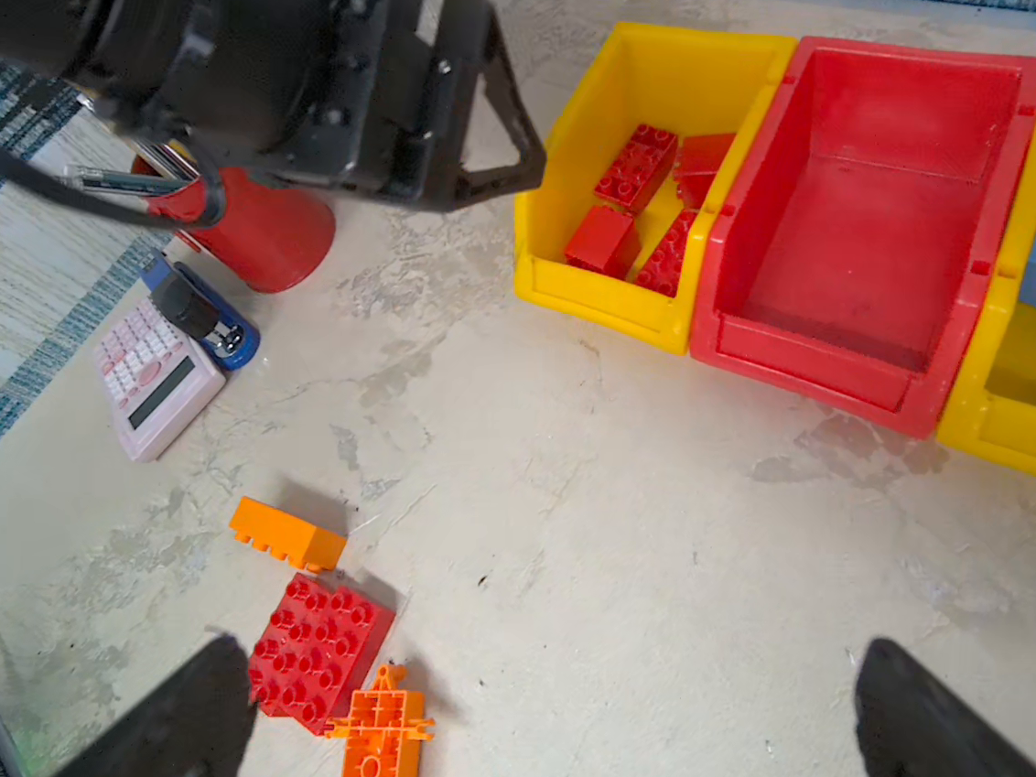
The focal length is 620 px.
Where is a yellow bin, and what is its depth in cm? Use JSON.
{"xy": [687, 81], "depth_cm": 41.4}
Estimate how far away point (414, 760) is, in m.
0.310
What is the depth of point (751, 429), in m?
0.347
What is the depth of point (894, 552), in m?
0.299
